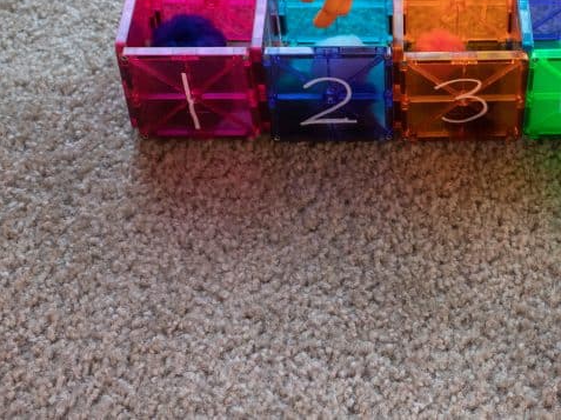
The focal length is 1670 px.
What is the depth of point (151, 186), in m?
0.978
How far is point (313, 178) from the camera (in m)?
0.990
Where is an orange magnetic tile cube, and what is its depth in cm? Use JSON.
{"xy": [478, 59], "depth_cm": 97.4}
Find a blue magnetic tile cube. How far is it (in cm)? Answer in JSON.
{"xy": [328, 62], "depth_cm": 97.4}
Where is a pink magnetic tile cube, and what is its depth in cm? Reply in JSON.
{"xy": [195, 70], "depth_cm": 97.2}
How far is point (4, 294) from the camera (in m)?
0.924
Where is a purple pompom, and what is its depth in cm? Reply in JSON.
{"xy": [187, 33], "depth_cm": 99.7}
